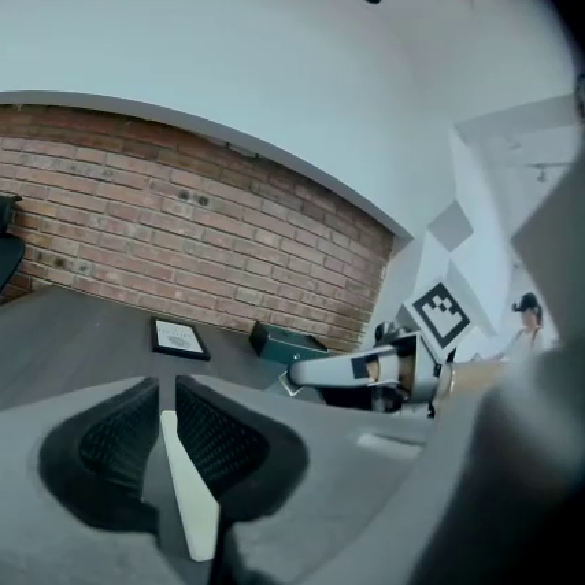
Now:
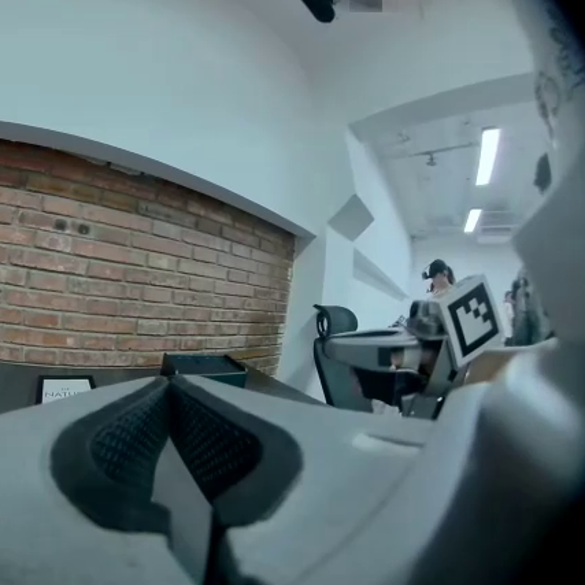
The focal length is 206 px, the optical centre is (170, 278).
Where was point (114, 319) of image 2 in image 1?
[218, 282]
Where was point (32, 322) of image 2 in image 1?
[150, 273]
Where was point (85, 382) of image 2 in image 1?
[189, 330]
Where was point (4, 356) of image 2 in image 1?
[121, 298]
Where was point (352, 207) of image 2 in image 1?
[452, 214]
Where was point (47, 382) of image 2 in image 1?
[159, 323]
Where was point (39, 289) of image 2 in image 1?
[160, 247]
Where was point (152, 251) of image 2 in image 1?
[260, 227]
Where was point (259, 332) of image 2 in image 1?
[343, 324]
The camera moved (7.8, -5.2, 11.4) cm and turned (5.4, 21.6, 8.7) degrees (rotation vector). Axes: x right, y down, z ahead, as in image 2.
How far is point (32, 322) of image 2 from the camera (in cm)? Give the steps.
Match in image 1: (150, 273)
Lens distortion: too large to triangulate
Depth: about 55.0 cm
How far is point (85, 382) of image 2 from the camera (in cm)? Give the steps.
Match in image 1: (189, 330)
Lens distortion: too large to triangulate
Depth: about 50.9 cm
